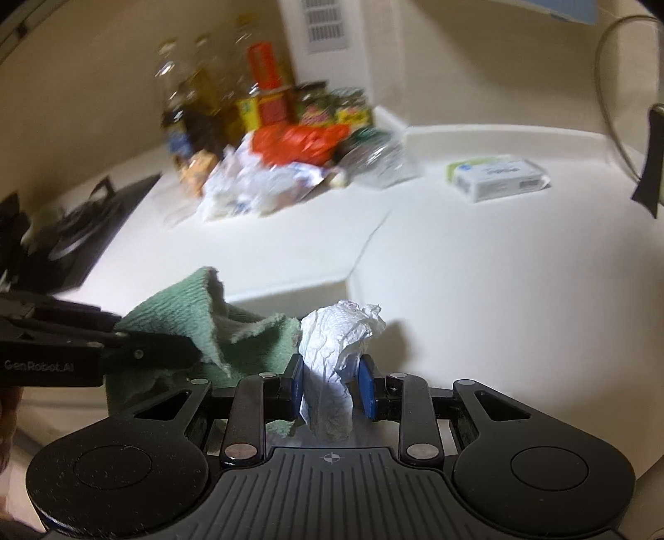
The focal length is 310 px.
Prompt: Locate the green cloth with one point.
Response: column 187, row 316

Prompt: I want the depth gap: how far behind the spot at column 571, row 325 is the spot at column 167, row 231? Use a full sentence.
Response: The depth of the spot at column 167, row 231 exceeds that of the spot at column 571, row 325 by 8.3 in.

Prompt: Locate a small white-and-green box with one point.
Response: column 498, row 177

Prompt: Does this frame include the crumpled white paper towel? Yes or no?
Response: yes

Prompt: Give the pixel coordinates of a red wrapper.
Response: column 299, row 141

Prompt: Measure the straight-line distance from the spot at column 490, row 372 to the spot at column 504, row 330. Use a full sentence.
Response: The direct distance between the spot at column 490, row 372 and the spot at column 504, row 330 works out to 1.5 in.

